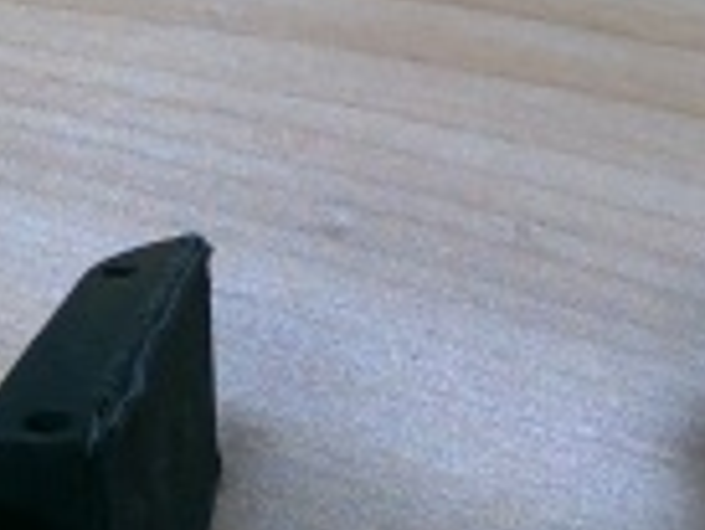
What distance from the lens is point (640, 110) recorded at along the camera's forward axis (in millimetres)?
127

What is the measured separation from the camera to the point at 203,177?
12.4 centimetres

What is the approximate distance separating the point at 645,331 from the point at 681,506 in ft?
0.061

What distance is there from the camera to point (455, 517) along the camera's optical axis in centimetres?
10.3

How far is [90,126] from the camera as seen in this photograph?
0.420ft

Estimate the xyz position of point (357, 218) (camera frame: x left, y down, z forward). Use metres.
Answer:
(-0.001, -0.005, 0.120)

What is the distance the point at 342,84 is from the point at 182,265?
1.80 inches

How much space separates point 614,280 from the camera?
0.115 meters

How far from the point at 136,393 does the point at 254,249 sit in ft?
0.152

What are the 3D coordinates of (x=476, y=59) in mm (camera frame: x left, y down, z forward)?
(-15, -24, 131)

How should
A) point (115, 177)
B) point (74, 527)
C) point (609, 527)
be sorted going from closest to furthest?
point (74, 527) → point (609, 527) → point (115, 177)

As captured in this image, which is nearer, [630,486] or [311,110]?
[630,486]

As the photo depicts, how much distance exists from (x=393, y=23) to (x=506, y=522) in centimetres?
6.3

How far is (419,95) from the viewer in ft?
0.423

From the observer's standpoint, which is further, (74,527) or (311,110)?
(311,110)

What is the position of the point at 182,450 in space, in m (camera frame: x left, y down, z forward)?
(0.013, 0.014, 0.085)

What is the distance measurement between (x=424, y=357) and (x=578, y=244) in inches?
0.84

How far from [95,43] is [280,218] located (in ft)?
0.112

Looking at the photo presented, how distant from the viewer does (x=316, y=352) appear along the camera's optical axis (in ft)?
0.367

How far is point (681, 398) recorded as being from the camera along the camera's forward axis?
10.8 cm

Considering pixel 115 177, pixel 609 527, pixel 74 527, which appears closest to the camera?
pixel 74 527

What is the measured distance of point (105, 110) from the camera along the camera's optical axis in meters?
0.129

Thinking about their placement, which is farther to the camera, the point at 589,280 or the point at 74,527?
the point at 589,280
